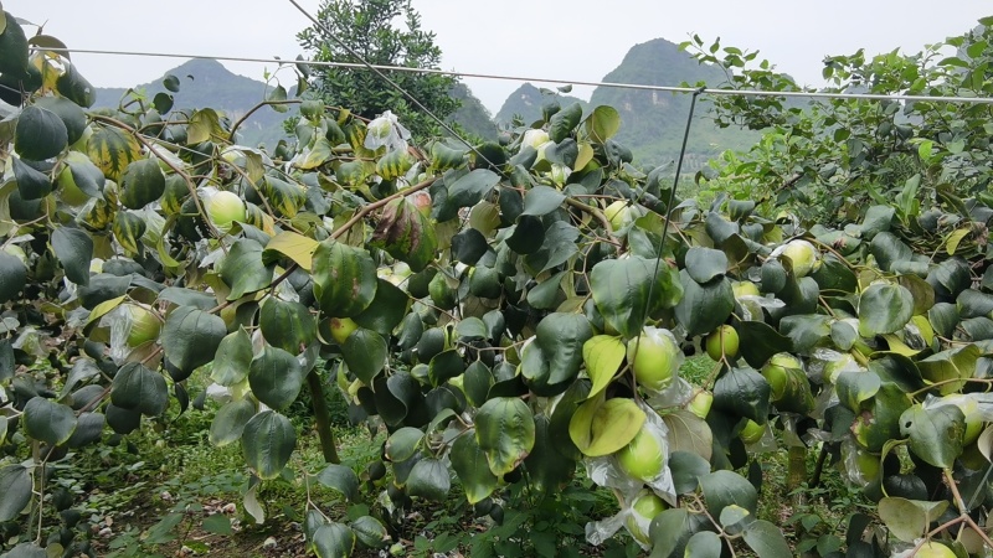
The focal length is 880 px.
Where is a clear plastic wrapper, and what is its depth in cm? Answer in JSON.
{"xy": [634, 482], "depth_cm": 98.7}
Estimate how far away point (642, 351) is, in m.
0.989
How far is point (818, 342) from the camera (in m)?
1.171
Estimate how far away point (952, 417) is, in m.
0.993
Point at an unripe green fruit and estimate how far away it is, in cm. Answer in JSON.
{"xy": [653, 358], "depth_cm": 98.7}
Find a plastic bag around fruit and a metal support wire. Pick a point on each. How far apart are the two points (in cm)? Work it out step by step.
Plastic bag around fruit: pixel (629, 518), depth ≈ 100.2 cm
Metal support wire: pixel (669, 211), depth ≈ 95.6 cm
Offset in the image plane ≈ 35.0 cm
Depth offset = 100.2 - 95.6 = 4.6 cm
Distance = √(offset in the image plane² + depth offset²) = √(35.0² + 4.6²) = 35.3 cm
